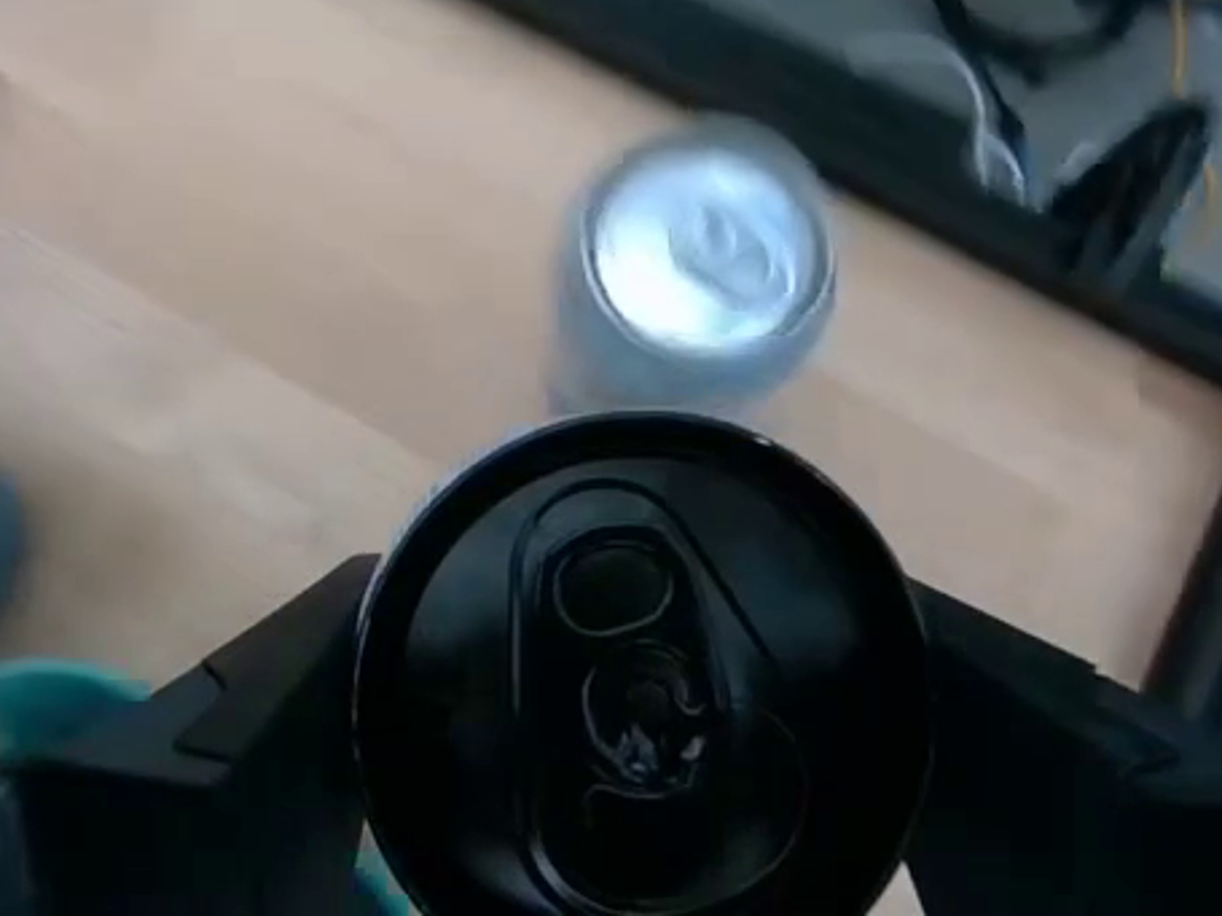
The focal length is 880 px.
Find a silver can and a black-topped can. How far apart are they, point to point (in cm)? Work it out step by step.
Silver can: at (694, 288), depth: about 18.1 cm
Black-topped can: at (640, 715), depth: about 8.3 cm
Gap across the image: about 6.2 cm
Depth gap = 18.1 - 8.3 = 9.8 cm
Total distance = sqrt(gap across the image^2 + depth gap^2) = sqrt(6.2^2 + 9.8^2) = 11.6 cm
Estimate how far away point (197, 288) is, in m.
0.306
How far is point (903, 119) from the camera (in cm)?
30.7
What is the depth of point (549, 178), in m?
0.313
